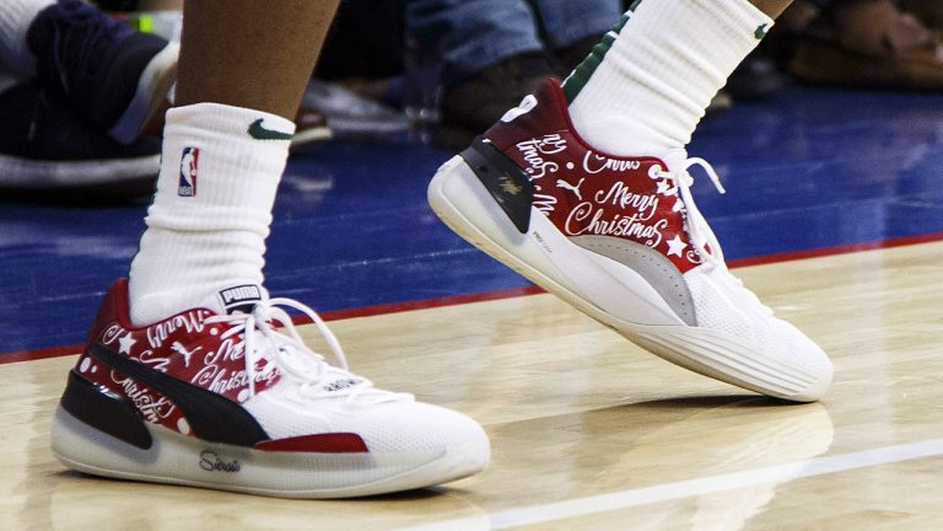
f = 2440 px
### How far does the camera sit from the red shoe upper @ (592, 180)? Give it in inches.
74.1 in

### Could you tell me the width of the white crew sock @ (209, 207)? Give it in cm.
8.4 cm

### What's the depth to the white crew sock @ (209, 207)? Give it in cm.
169.4 cm

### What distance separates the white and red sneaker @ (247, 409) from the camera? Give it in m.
1.652 m

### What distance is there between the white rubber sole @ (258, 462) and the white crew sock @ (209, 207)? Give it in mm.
184 mm

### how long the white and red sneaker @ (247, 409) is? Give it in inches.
11.4 in

